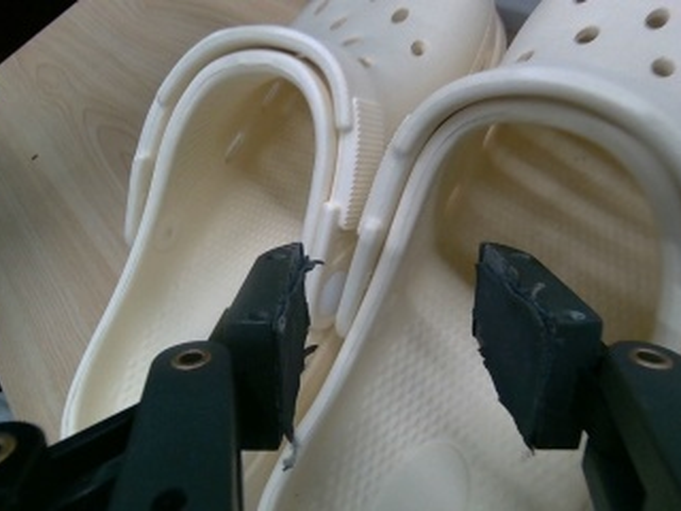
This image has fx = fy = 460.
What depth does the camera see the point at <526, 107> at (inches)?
3.9 inches
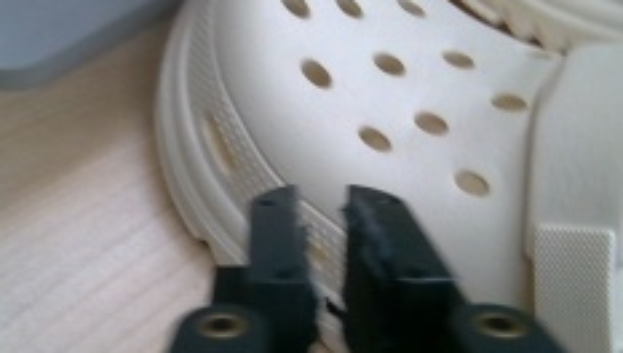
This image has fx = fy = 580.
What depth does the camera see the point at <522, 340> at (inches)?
2.8 inches
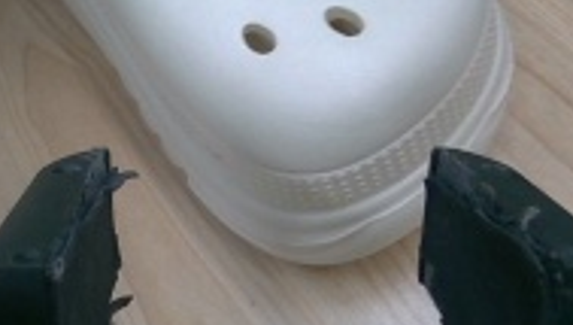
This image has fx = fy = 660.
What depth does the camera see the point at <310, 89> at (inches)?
5.4 inches
